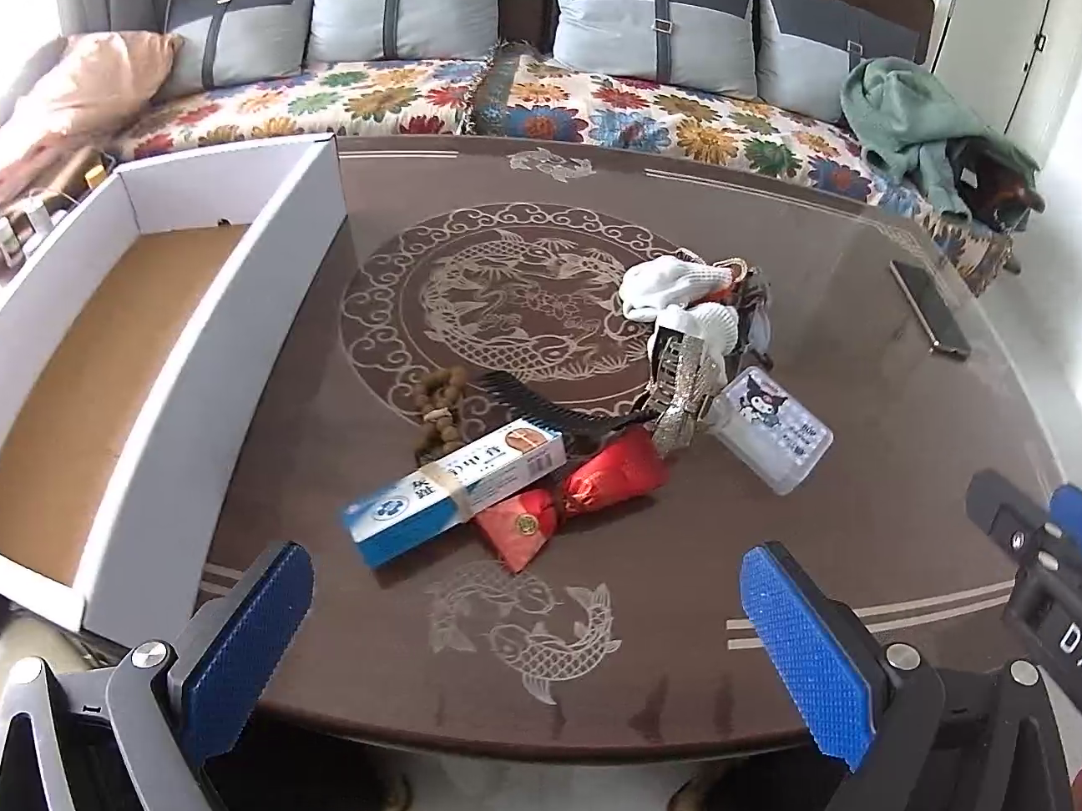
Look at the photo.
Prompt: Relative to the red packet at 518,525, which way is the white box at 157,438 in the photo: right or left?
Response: left

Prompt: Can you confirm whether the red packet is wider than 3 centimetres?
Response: yep

